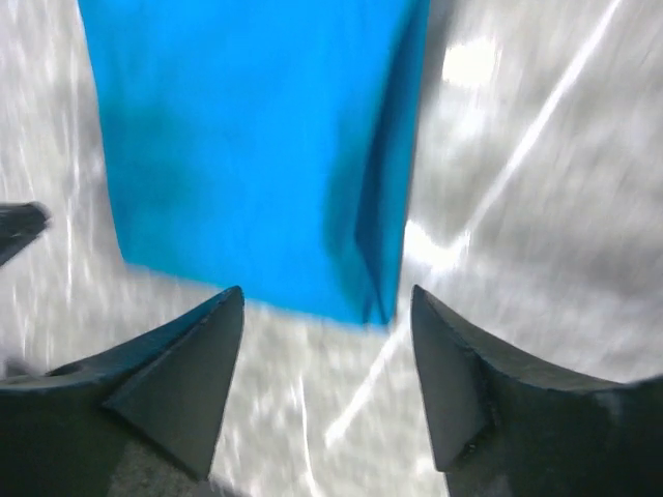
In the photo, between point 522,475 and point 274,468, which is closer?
point 522,475

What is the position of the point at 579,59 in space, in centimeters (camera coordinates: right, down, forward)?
(8.7, -6.8, 14.6)

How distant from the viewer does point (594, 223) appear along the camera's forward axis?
0.159m

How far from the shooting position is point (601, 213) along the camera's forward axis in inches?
6.16

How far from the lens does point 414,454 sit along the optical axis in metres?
0.236

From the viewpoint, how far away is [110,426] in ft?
0.211

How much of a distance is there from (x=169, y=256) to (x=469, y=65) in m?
0.225

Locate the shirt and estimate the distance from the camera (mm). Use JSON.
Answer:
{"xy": [250, 145], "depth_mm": 220}

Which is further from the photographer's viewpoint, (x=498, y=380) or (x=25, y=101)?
(x=25, y=101)

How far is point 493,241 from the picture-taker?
0.590 ft

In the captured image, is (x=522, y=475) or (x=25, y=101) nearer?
(x=522, y=475)

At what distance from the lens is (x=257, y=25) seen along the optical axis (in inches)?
7.76

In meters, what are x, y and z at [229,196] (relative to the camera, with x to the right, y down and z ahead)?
(-0.065, -0.029, 0.238)

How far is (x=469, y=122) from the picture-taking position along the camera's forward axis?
0.170 metres

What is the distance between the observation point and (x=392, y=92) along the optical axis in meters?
0.177

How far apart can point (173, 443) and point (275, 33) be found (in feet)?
0.588

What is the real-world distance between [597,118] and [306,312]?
167 millimetres

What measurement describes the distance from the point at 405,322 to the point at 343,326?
0.039m
